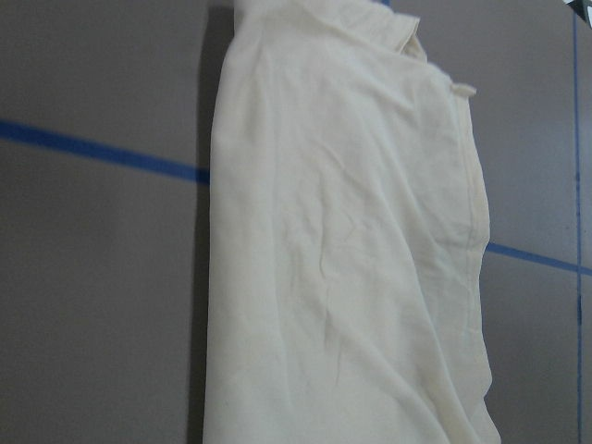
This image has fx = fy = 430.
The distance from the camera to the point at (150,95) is 9.6 inches.
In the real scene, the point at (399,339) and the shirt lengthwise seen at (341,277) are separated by 2.9 inches, point to point.
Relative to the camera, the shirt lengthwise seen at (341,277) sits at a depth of 11.8 inches.
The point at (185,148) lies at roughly 9.9 inches from the camera.
